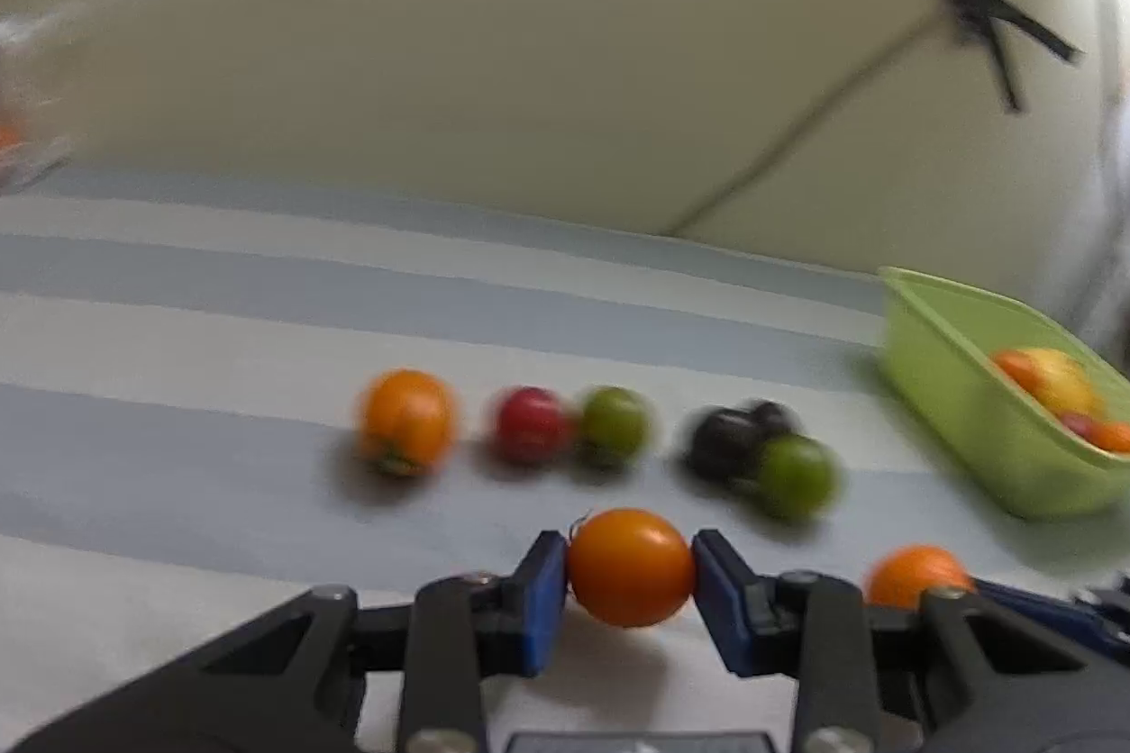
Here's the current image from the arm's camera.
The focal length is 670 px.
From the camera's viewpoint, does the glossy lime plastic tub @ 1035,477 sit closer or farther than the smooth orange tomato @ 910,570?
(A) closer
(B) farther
B
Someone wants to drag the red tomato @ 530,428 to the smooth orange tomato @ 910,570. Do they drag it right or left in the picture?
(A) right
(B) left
A
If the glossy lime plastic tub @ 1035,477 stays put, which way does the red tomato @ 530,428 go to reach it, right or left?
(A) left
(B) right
B
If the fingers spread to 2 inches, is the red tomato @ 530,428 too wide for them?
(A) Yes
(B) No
B
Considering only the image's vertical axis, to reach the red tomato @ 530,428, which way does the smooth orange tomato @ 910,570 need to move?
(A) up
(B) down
A
